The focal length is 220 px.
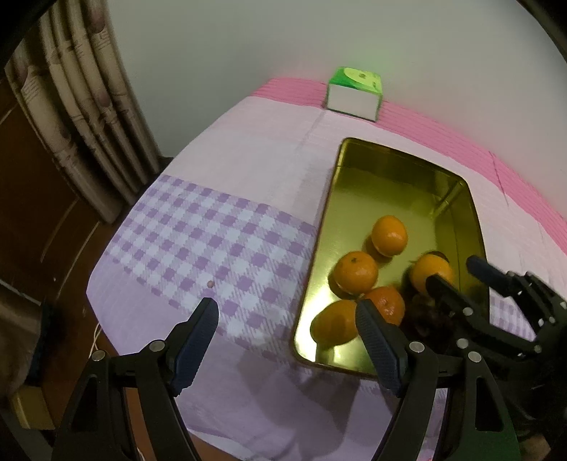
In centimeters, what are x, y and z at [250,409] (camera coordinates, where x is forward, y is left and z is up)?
(13.5, 2.7, -14.4)

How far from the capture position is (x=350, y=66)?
0.369m

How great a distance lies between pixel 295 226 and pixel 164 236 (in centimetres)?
14.5

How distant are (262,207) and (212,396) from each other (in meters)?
0.192

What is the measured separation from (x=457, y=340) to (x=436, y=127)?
46.2 cm

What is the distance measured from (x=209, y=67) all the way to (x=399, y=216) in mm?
619

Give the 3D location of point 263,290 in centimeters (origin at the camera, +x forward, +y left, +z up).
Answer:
(19.0, 1.7, -5.3)

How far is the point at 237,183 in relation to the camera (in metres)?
0.258

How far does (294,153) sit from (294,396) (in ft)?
0.908

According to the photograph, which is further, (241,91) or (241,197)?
(241,91)

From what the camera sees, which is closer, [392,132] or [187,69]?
[392,132]

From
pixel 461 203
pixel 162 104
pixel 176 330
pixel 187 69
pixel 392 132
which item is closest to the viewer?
pixel 176 330

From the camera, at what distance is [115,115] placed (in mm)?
605

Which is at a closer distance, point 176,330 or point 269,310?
point 176,330

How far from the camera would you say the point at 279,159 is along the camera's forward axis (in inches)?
11.01

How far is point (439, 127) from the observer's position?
14.14 inches

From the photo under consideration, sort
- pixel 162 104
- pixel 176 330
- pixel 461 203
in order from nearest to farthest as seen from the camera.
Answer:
pixel 176 330, pixel 461 203, pixel 162 104

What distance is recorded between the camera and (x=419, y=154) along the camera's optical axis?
0.989 feet

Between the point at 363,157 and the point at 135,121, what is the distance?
0.942 metres

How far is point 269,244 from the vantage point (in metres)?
0.214

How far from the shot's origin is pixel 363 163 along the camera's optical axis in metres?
0.256

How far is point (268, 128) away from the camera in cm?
32.1

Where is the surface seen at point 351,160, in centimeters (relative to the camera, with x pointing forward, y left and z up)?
(25.7, -8.3, 8.7)
